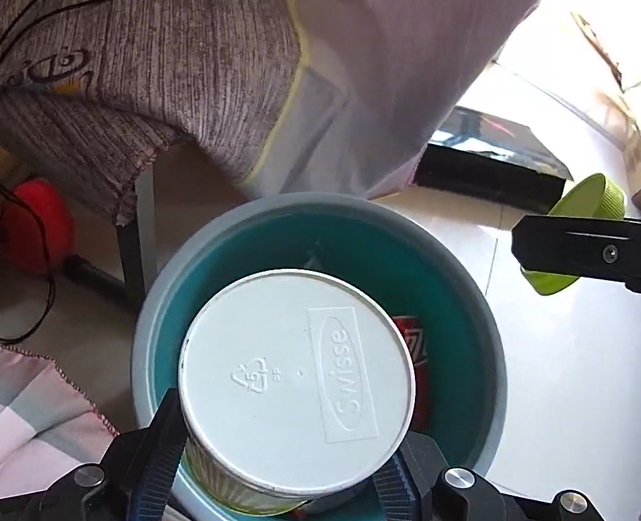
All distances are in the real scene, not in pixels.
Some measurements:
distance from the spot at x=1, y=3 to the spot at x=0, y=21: 28 millimetres
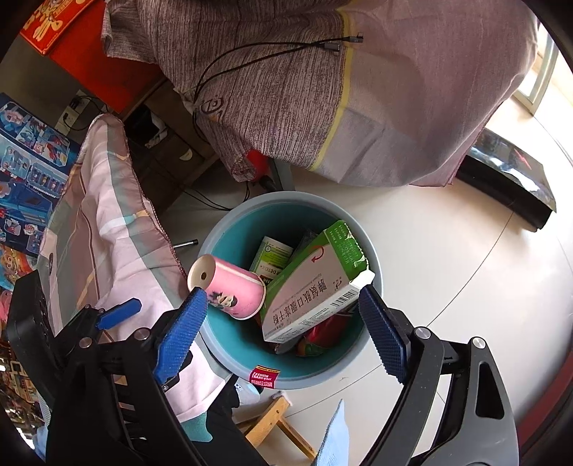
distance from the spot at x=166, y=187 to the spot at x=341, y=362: 745 millimetres
